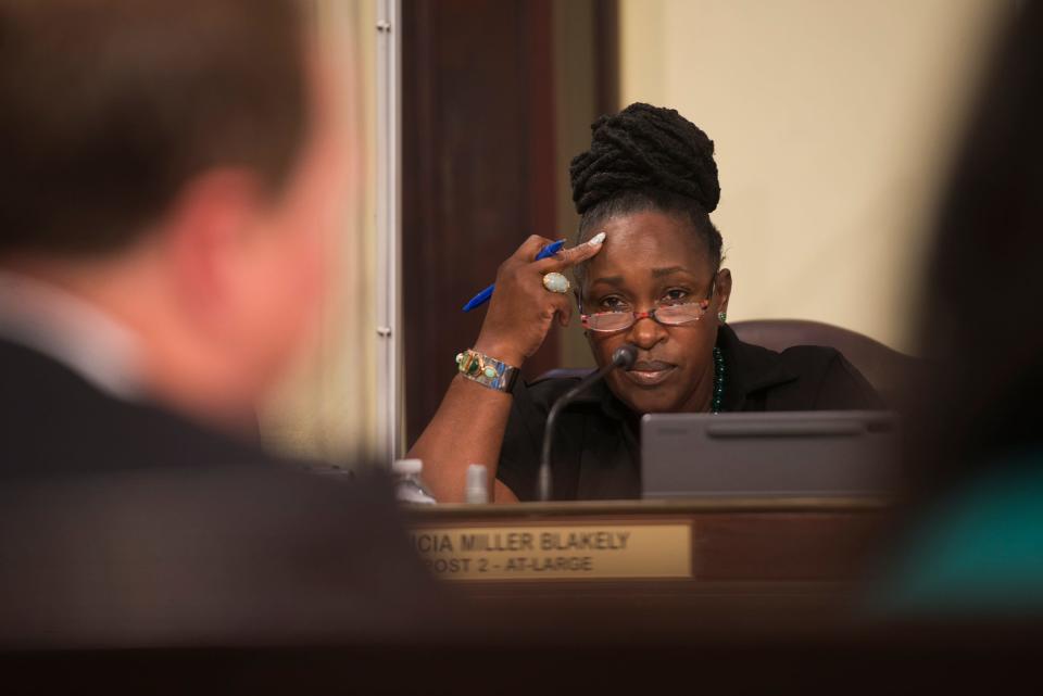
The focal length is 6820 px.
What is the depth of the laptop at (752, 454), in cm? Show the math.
Edge pixels: (640, 455), (893, 452)
True size ≈ 24.0 cm
Size in pixels = √((893 - 640)² + (455 - 452)²) = 253 px
Depth = focal length × true size / size in pixels = 6820 × 24.0 / 253 = 647.0 cm
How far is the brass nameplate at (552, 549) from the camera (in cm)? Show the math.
Edge pixels: (423, 554), (691, 552)
True size ≈ 21.4 cm
Size in pixels = √((691 - 423)² + (554 - 552)²) = 268 px
Depth = focal length × true size / size in pixels = 6820 × 21.4 / 268 = 544.6 cm
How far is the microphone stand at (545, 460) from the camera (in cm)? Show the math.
Edge pixels: (633, 347), (538, 500)
True size ≈ 18.1 cm
Size in pixels = √((633 - 538)² + (500 - 347)²) = 180 px
Depth = focal length × true size / size in pixels = 6820 × 18.1 / 180 = 685.8 cm
